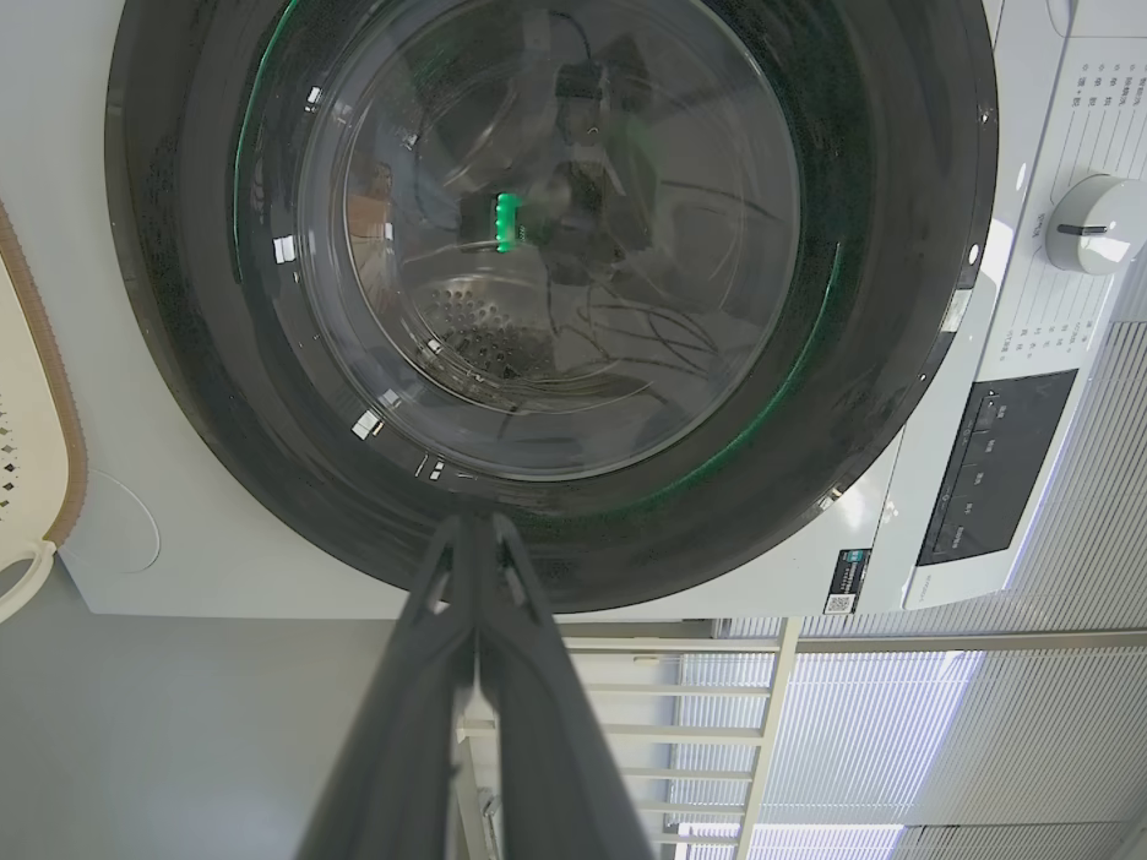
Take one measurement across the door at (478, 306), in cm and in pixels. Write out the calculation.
Real size ≈ 44.0 cm
Edges: (134, 306), (962, 306)
Size in pixels = 962 − 134 = 828 px
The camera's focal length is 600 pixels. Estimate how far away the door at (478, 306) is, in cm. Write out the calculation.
Distance from the camera = focal length × real size ÷ size in pixels = 600 × 44.0 ÷ 828 = 31.9 cm
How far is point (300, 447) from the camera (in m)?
0.368
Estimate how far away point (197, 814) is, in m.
0.698
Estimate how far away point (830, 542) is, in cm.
41.0
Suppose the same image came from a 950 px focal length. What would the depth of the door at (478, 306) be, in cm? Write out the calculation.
Distance from the camera = focal length × real size ÷ size in pixels = 950 × 44.0 ÷ 828 = 50.5 cm
